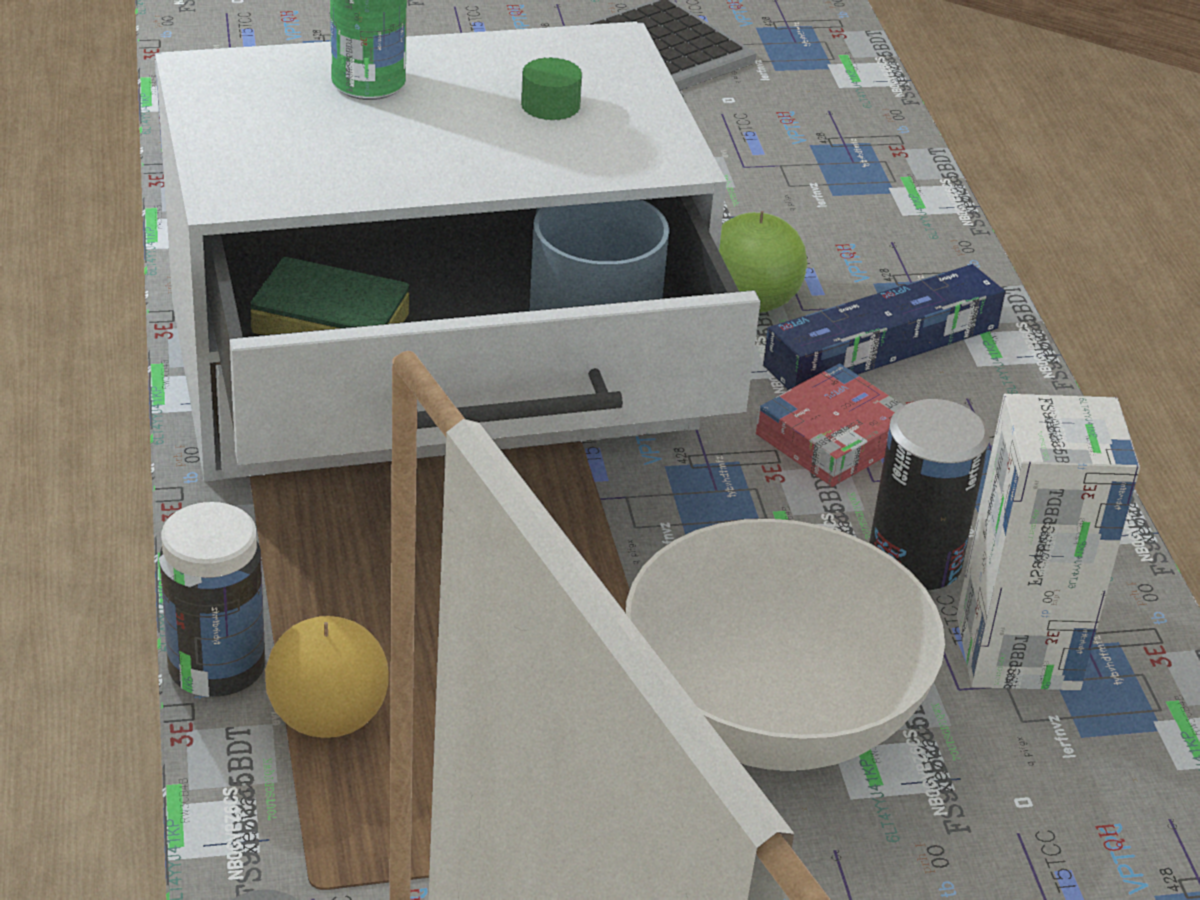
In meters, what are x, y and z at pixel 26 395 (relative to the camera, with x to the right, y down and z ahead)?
(-0.767, -0.073, 3.080)

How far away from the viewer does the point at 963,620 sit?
1.534 metres

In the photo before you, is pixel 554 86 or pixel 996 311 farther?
pixel 996 311

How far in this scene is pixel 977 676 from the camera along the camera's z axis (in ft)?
4.911

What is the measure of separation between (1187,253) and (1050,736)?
2.197m

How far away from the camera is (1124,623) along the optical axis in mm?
1562

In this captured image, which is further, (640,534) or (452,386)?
(640,534)

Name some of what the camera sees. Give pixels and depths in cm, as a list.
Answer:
- bowl (790, 638): 151.1 cm
- box (885, 326): 175.2 cm

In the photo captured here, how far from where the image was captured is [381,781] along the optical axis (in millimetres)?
1405

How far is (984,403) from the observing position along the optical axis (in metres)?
1.747

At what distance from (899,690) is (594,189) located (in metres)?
0.392

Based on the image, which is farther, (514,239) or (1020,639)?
(514,239)

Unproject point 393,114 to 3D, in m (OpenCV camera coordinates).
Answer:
(-0.144, -0.235, 1.610)

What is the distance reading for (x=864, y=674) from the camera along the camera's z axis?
1.483 metres

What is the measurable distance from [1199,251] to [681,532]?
214.1 centimetres

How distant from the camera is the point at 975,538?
150.6cm

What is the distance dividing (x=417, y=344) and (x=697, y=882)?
65.6 centimetres

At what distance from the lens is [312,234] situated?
1.636 meters
